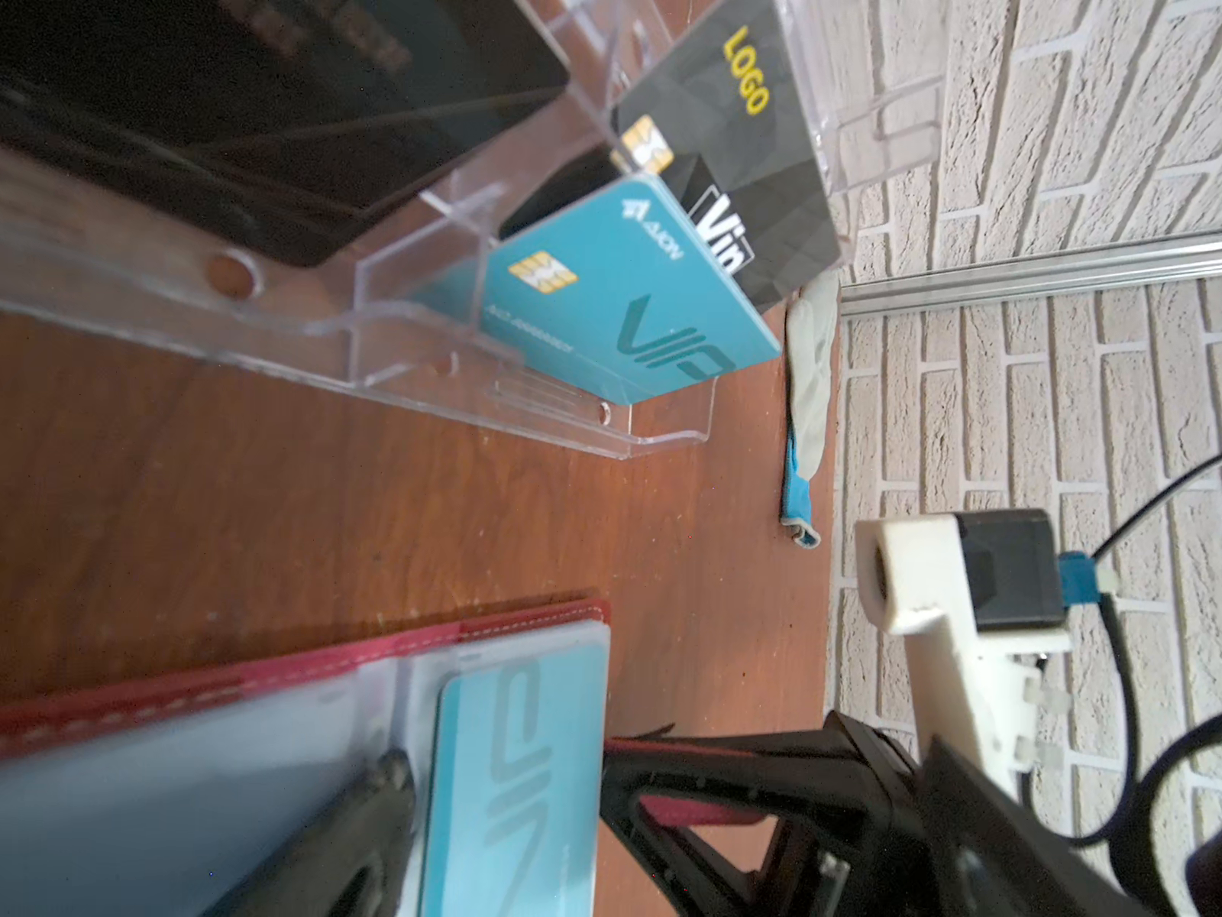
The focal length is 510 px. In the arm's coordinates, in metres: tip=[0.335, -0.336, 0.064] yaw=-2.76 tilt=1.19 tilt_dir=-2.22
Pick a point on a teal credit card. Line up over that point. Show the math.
Teal credit card: pixel (517, 746)
Spot straight below the gripper: (492, 733)
Offset right in the image ≈ 0.007 m
Offset up in the image ≈ -0.006 m
Image right, in the arm's axes = (cos(yaw), sin(yaw)) = (cos(-2.76), sin(-2.76)) = (-0.928, -0.372)
Image up, in the arm's axes = (-sin(yaw), cos(yaw)) = (0.372, -0.928)
Move = offset right * image right + offset up * image up = 0.007 * (-0.928, -0.372) + (-0.006) * (0.372, -0.928) = (-0.009, 0.003) m
Goal = tip + move = (0.335, -0.336) + (-0.009, 0.003) = (0.326, -0.333) m
Length of the move = sqrt((-0.009)^2 + 0.003^2) = 0.009 m
Lined up to begin with (within 0.02 m)? 0.009 < 0.02, so yes
